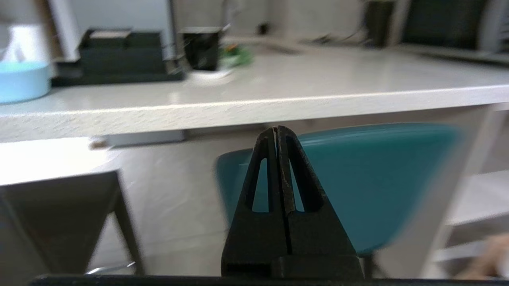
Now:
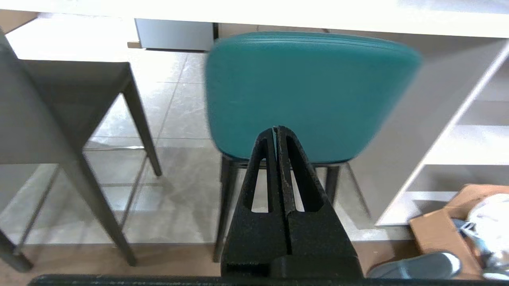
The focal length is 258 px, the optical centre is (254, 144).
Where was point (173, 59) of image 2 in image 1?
[142, 154]
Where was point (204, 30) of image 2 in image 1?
hidden
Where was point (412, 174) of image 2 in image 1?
[440, 239]
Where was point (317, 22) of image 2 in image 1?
[344, 110]
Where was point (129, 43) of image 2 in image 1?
[93, 144]
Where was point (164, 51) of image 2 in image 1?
[132, 148]
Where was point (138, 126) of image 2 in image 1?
[126, 241]
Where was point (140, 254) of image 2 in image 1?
out of view
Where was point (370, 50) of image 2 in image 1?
[428, 133]
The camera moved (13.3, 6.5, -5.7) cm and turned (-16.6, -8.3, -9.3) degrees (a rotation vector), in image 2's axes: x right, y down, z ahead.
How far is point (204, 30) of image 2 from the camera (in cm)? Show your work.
Match in image 1: hidden, so can't triangulate
Estimated depth ≈ 213.9 cm
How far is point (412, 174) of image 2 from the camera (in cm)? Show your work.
Match in image 1: (440, 239)
Lens distortion: small
With the camera's turn undone = (440, 239) rotated by (16.6, 8.3, 9.3) degrees = (471, 199)
Disparity in x = 471 − 412 = 59 px
Pixels from centre = 471 − 254 = 217 px
Depth = (focal length × move right − pixels from centre × move ahead) / disparity = (258 × 13.3 − 217 × (-5.7)) / 59 = (3431.4 − (-1236.9)) / 59 = 4668.3 / 59 = 79.1 cm
